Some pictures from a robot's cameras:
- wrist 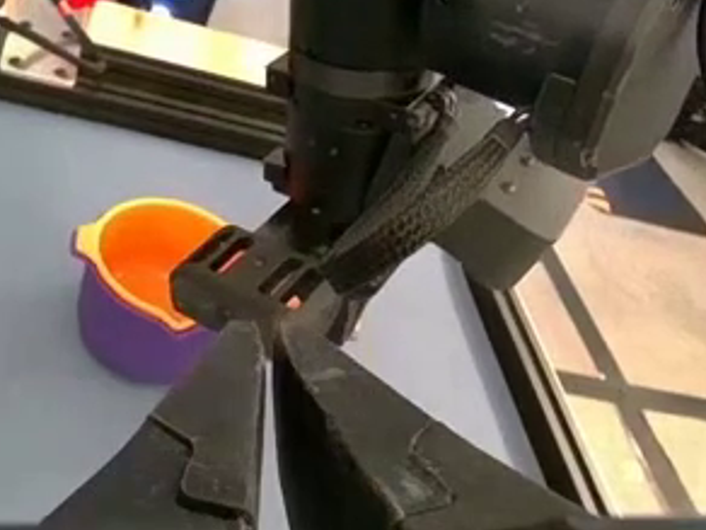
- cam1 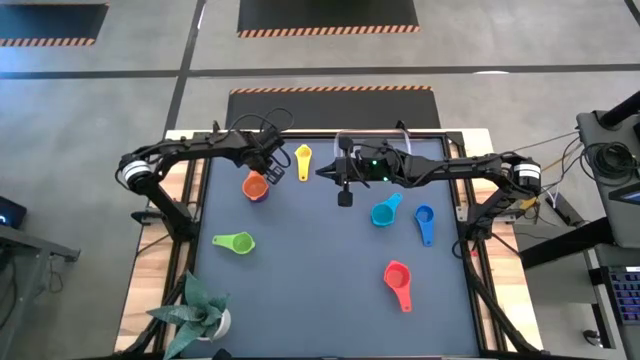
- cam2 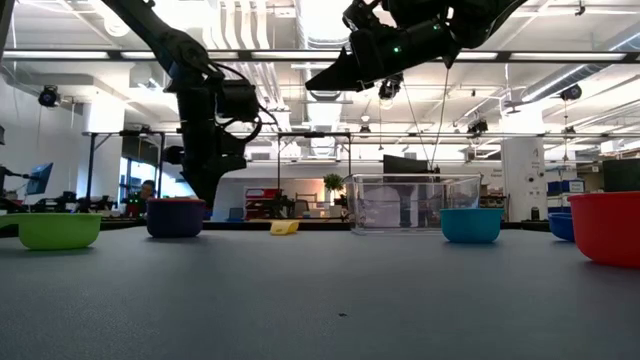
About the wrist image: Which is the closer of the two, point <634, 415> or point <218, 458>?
point <218, 458>
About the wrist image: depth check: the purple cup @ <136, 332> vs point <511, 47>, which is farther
the purple cup @ <136, 332>
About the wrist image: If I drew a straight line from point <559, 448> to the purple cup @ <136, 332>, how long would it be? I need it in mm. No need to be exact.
233 mm
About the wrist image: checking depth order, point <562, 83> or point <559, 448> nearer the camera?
point <562, 83>
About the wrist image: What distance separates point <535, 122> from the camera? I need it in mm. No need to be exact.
222 mm
